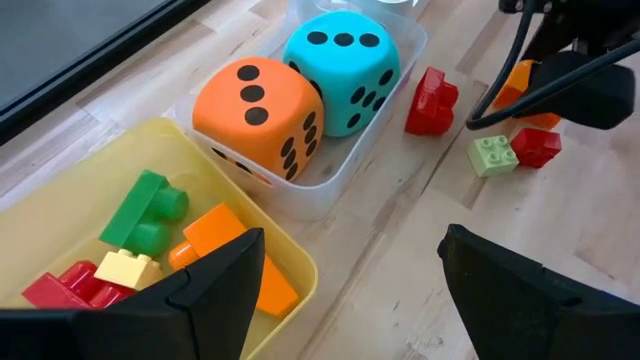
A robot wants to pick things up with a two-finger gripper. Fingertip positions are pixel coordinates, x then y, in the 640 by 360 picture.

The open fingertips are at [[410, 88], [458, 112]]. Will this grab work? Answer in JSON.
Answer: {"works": true}

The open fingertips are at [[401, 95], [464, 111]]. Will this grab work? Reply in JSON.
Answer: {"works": true}

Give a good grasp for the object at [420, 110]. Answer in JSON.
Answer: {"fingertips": [[400, 101], [460, 118]]}

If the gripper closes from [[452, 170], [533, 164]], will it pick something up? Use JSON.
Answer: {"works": false, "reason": "blocked"}

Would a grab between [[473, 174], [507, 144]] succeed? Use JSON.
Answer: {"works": false, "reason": "blocked"}

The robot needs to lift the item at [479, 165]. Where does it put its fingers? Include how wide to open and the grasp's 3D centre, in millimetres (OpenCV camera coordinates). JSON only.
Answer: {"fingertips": [[479, 136], [503, 183]], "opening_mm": 54, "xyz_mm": [161, -23, 308]}

